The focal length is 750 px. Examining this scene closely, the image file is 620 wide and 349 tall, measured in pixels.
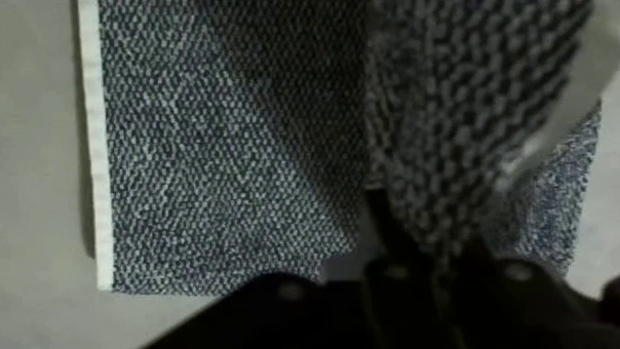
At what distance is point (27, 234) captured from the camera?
13.40 inches

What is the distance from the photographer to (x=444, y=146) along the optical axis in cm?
14.3

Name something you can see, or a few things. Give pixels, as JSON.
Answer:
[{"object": "towel", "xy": [476, 41]}]

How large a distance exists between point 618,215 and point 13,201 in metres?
0.282

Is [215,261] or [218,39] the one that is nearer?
[218,39]

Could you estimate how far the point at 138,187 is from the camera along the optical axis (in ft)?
1.064

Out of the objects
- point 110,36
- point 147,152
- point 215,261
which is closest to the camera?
point 110,36

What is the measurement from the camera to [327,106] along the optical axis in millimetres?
319

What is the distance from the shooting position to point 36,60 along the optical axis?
0.990 ft

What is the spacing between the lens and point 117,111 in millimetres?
311

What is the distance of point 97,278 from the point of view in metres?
0.357

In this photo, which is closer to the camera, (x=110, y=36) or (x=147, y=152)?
(x=110, y=36)

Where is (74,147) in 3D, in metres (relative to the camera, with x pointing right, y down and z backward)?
(-0.102, -0.012, -0.323)

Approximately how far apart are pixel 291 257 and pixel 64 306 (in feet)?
0.373

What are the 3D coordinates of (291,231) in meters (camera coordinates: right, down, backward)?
(-0.009, 0.026, -0.348)

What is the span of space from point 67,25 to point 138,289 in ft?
0.402

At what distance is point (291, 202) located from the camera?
0.339 metres

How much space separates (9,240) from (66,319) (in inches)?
2.05
